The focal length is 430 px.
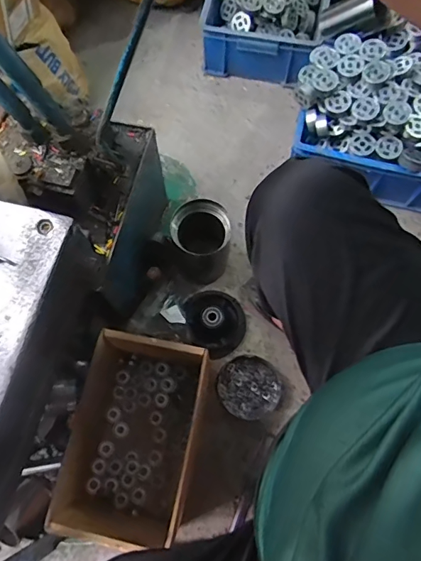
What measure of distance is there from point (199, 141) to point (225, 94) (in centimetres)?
15.3

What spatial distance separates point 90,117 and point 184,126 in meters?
0.50

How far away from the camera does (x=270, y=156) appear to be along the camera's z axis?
1088 mm

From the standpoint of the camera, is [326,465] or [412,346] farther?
[412,346]

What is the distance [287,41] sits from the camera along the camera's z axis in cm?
107.5

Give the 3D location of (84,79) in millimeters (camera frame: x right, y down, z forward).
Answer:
(-325, -516, 1093)

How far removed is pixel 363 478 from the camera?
1.124 feet

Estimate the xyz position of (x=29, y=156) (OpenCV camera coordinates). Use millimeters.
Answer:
(-281, -192, 660)

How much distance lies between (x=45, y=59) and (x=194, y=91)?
387 millimetres

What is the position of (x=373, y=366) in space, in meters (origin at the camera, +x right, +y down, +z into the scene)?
(0.166, 0.088, 0.449)

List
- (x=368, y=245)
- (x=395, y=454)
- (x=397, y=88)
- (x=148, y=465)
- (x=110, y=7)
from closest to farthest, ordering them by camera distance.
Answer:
1. (x=395, y=454)
2. (x=368, y=245)
3. (x=148, y=465)
4. (x=397, y=88)
5. (x=110, y=7)

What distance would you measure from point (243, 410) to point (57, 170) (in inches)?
22.71

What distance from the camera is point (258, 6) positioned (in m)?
1.06

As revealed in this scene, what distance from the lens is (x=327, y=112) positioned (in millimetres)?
943

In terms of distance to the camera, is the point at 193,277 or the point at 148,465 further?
the point at 193,277

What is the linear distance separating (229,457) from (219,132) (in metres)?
0.80

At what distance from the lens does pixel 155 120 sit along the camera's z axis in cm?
115.4

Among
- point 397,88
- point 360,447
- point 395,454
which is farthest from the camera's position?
point 397,88

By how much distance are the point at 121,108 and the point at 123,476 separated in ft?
2.91

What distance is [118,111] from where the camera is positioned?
3.731ft

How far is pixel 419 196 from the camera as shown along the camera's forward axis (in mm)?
1026

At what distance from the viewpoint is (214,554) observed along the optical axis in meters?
0.50

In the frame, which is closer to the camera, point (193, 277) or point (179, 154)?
point (193, 277)
